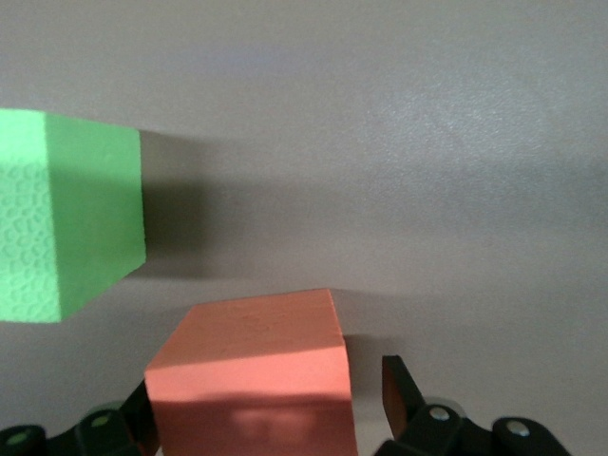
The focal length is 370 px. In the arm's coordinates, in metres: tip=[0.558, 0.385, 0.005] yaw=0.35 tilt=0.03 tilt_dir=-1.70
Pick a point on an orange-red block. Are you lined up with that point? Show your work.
Orange-red block: pixel (253, 366)
Spot straight below the gripper: (282, 363)
Gap right in the image ≈ -0.004 m
Gap up in the image ≈ 0.026 m
Image right, in the arm's axes = (cos(yaw), sin(yaw)) = (cos(0.35), sin(0.35)) = (0.939, 0.343)
Image up, in the arm's axes = (-sin(yaw), cos(yaw)) = (-0.343, 0.939)
Move = gap right × image right + gap up × image up = -0.004 × (0.939, 0.343) + 0.026 × (-0.343, 0.939) = (-0.013, 0.023) m
Target = tip + move = (0.558, 0.385) + (-0.013, 0.023) = (0.545, 0.408) m
Length of the move = √((-0.013)² + 0.023²) = 0.026 m
Lined up (within 0.02 m)? 0.026 ≥ 0.02, so no
